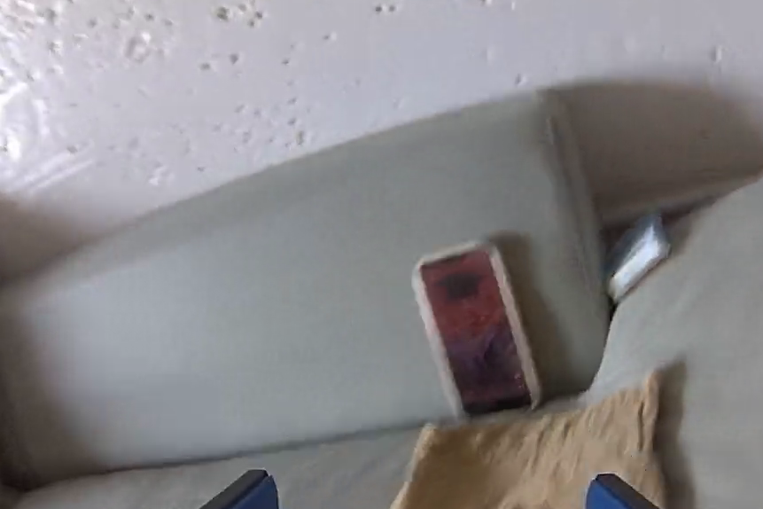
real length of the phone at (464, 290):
158 mm
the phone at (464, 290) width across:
87 mm
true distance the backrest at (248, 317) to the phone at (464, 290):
248 mm
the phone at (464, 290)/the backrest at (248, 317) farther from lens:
The backrest
